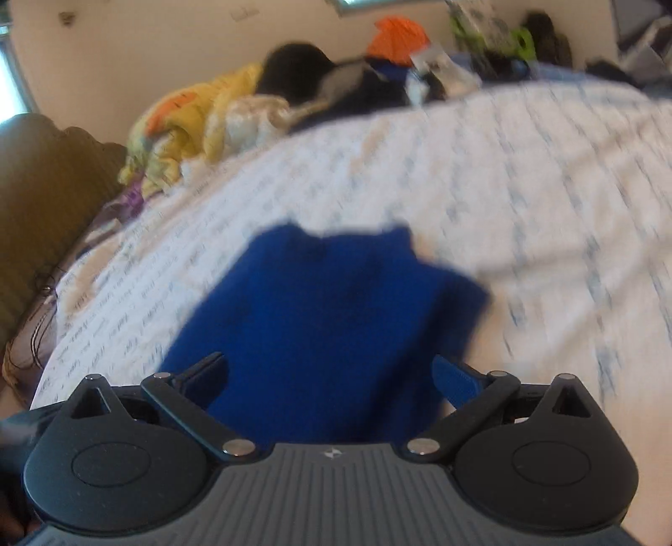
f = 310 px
Could you check which is nearer to the camera, the point at (x=511, y=276) or the point at (x=553, y=175)?
The point at (x=511, y=276).

the depth at the point at (x=272, y=358) in cm?
Roughly 20 cm.

Please verify whether the lens is less than 60 cm from the point at (x=196, y=271).
Yes.

dist the point at (x=503, y=175) to the point at (x=255, y=111) in cm?
Roughly 68 cm.

Let me know the depth of the point at (x=198, y=41). [cm]
Roughly 151 cm.

The point at (x=511, y=276) is how far from the point at (x=553, y=175) in cm?
Roughly 17 cm.

